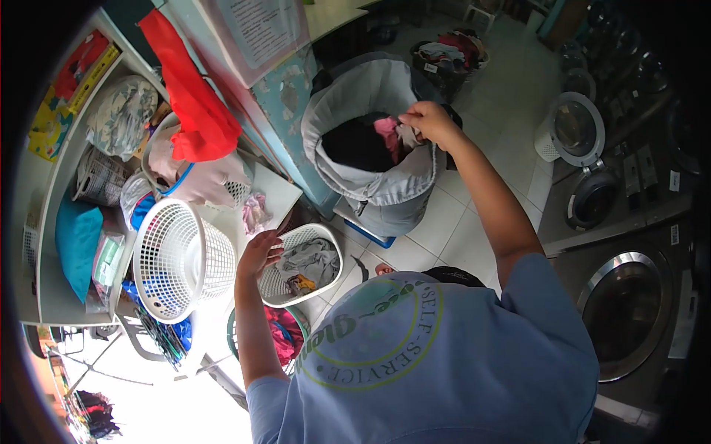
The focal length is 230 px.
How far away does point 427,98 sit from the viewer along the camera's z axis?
440mm

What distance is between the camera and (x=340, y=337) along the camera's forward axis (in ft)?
0.835

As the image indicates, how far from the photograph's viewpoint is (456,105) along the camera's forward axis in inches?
65.11

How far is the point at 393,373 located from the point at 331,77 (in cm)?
54.4

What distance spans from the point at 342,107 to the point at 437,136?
226mm

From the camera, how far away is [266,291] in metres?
1.059

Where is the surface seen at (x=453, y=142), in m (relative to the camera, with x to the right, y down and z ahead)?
(0.147, -0.153, 0.312)

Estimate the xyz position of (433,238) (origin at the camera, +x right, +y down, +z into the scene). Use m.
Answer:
(0.471, -0.008, 1.391)

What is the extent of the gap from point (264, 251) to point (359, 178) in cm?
25.5

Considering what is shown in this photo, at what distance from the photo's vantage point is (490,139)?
154.9 cm

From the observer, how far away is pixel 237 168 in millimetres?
729

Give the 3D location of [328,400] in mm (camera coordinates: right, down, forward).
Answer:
(-32, 166, 191)

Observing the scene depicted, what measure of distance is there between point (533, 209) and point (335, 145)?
62.20 inches

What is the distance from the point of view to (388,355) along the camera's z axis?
222mm

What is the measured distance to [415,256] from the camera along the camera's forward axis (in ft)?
4.458

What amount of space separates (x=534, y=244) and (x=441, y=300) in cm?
21.6

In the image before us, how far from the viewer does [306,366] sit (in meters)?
0.238
